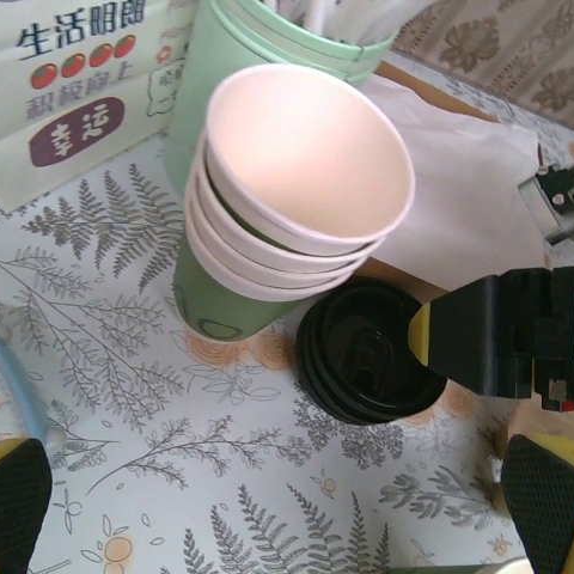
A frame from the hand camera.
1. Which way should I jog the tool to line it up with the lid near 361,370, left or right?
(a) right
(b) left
(a)
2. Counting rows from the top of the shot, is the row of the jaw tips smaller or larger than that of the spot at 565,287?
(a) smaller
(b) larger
(b)
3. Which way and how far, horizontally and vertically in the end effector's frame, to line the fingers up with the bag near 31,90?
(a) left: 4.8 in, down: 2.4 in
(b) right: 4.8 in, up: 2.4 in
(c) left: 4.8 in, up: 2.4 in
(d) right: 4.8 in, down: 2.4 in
(c)
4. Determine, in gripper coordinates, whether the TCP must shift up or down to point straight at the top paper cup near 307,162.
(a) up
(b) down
(a)
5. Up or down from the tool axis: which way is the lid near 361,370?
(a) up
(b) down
(b)
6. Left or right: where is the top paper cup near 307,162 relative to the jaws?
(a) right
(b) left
(a)
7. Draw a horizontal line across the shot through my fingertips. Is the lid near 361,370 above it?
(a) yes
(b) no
(a)
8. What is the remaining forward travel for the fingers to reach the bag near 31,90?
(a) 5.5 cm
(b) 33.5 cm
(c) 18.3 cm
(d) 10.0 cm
(c)
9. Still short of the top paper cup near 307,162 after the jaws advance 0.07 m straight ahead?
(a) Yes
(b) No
(a)
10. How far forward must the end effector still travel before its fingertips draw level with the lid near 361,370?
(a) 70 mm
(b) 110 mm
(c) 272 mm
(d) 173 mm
(d)
